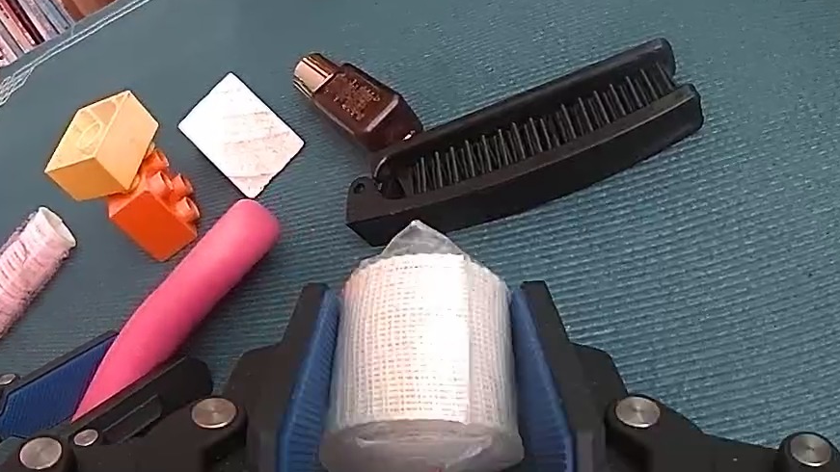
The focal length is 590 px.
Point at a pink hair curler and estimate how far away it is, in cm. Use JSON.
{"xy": [237, 242], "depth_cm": 16.3}
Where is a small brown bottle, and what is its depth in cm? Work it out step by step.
Position in the image: (344, 93)
Endpoints: (337, 124), (373, 79)
Span in the image = sqrt((373 - 337)^2 + (124 - 79)^2) = 58 px
True span: about 1.9 cm
Distance from the camera = focal length * true span / span in the image = 590 * 1.9 / 58 = 19.3 cm
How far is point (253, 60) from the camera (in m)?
0.29
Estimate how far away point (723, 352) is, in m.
0.11
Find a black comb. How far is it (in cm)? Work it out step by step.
Position in the image: (570, 133)
Endpoints: (348, 221), (691, 84)
Span in the image = sqrt((691 - 348)^2 + (221 - 84)^2) = 369 px
True span: about 9.9 cm
Distance from the camera = focal length * true span / span in the image = 590 * 9.9 / 369 = 15.8 cm
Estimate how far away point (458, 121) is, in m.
0.16
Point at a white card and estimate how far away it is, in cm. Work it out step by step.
Position in the image: (232, 128)
Endpoints: (213, 164), (267, 108)
Span in the image = sqrt((267 - 213)^2 + (164 - 108)^2) = 78 px
True span: about 2.9 cm
Distance from the camera = focal length * true span / span in the image = 590 * 2.9 / 78 = 21.9 cm
